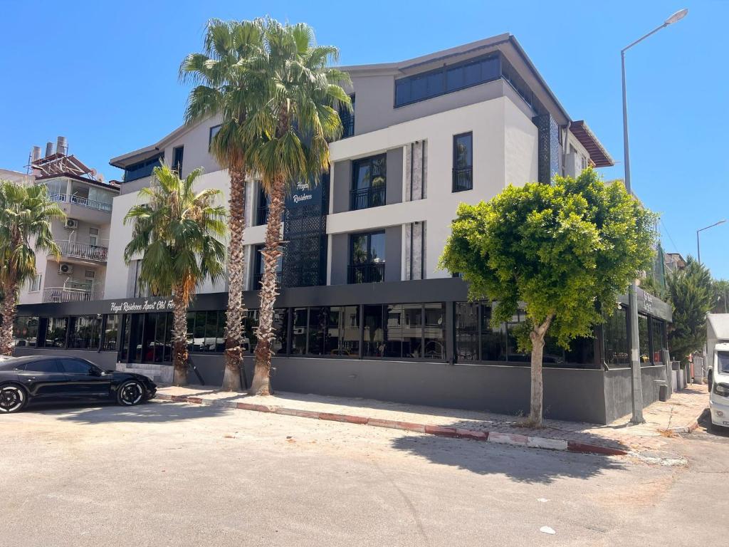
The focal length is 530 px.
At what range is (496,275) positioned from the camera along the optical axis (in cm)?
1121

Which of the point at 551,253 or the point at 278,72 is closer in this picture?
the point at 551,253

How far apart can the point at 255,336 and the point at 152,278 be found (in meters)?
4.26

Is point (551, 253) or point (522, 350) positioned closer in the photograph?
point (551, 253)

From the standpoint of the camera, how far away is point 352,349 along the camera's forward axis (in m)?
17.6

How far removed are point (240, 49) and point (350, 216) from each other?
6.73 meters

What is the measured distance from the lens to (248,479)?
6980 millimetres

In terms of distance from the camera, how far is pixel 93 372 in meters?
14.2

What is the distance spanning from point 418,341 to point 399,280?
2.53 meters

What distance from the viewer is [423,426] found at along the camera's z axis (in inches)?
478

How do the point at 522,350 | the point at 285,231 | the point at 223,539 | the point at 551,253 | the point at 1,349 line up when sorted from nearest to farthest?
the point at 223,539, the point at 551,253, the point at 522,350, the point at 285,231, the point at 1,349

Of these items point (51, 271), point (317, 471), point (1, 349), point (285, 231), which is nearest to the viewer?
point (317, 471)

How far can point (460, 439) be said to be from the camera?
1119 centimetres

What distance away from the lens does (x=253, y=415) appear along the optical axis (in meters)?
14.0

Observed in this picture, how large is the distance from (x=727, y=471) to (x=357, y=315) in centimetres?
1095

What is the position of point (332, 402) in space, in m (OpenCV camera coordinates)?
(-0.96, 3.92, 16.05)

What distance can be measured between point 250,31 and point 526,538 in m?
17.0

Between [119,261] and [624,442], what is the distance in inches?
995

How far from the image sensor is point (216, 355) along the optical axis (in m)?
21.0

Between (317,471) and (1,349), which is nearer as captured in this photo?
(317,471)

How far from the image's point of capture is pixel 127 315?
25406mm

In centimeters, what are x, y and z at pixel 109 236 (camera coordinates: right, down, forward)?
(-1423, -209, 2961)

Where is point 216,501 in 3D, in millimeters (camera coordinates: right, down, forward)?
(-1651, 2550, 5918)
